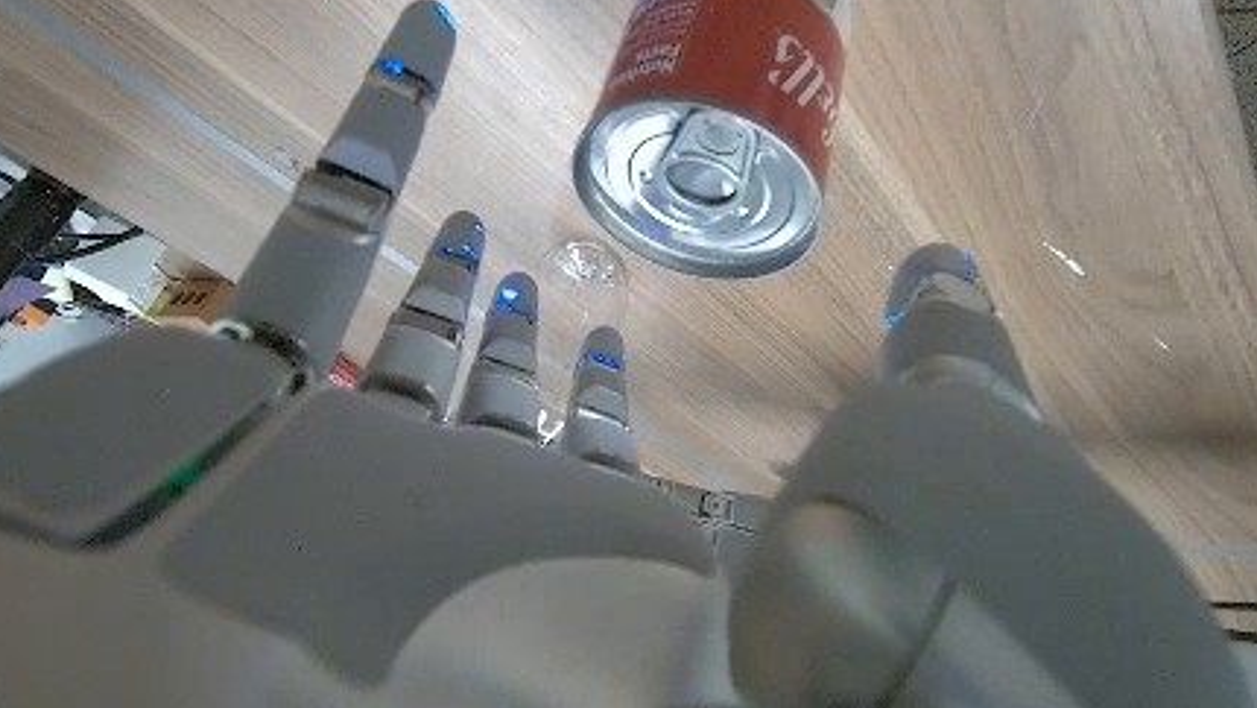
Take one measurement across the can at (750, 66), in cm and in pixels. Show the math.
Actual span ≈ 5.8 cm
Edge pixels: (622, 45), (841, 81)
Span in the image = √((841 − 622)² + (81 − 45)²) = 222 px
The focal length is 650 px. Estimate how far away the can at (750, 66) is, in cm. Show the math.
Depth = focal length × actual span ÷ span in the image = 650 × 5.8 ÷ 222 = 17.0 cm
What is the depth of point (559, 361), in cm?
56.8
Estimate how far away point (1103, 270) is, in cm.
29.4
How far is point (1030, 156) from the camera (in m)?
0.26
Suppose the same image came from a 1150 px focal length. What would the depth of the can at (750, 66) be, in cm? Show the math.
Depth = focal length × actual span ÷ span in the image = 1150 × 5.8 ÷ 222 = 30.0 cm
